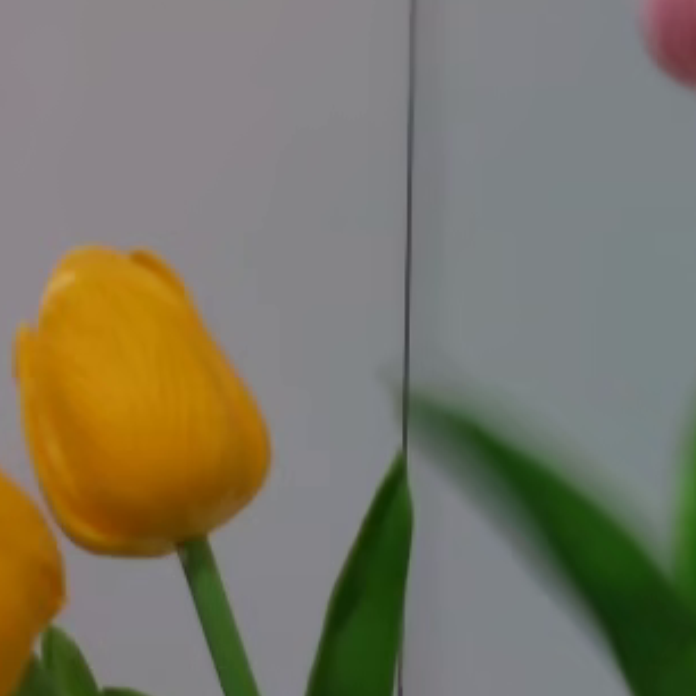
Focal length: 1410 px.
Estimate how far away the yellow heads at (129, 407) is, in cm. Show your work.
Actual span: about 4.5 cm
Edge pixels: (58, 264), (193, 534)
Apparent span = sqrt((193 - 58)^2 + (534 - 264)^2) = 302 px
Depth = focal length * actual span / apparent span = 1410 * 4.5 / 302 = 21.0 cm
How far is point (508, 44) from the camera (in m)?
0.741
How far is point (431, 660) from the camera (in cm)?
75.5
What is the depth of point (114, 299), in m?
0.203
